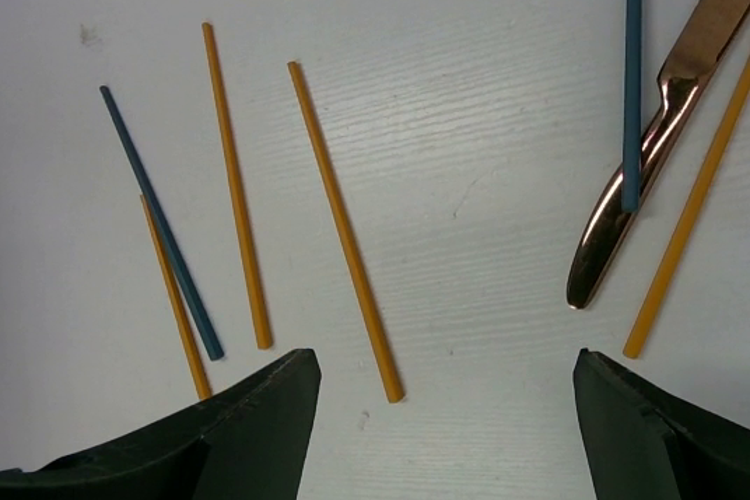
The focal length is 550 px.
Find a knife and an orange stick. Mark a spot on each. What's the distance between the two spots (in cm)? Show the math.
Knife: pixel (722, 7), depth ~ 21.3 cm
Orange stick: pixel (393, 385), depth ~ 28.7 cm
Gap in the image plane ~ 21.0 cm
Depth gap = 28.7 - 21.3 = 7.4 cm
Total distance = sqrt(gap in the image plane**2 + depth gap**2) = sqrt(21.0**2 + 7.4**2) = 22.3 cm
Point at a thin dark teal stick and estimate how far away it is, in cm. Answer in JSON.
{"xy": [190, 294], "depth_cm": 33.3}
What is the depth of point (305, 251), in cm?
30.3
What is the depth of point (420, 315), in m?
0.282
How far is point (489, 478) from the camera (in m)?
0.279
